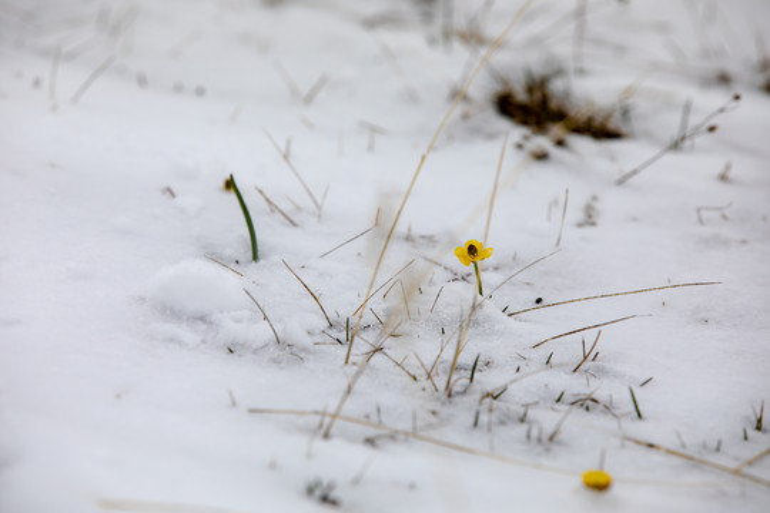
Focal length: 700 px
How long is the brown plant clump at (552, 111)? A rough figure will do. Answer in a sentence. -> I'd guess 138 mm.
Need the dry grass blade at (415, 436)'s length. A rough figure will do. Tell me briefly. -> Around 173 mm, longest side.
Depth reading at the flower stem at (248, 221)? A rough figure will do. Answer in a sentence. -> The depth is 473 mm.
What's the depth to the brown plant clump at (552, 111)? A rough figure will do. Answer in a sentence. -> The brown plant clump at (552, 111) sits about 709 mm away.
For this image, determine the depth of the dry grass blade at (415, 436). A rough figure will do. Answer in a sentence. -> Its depth is about 361 mm.
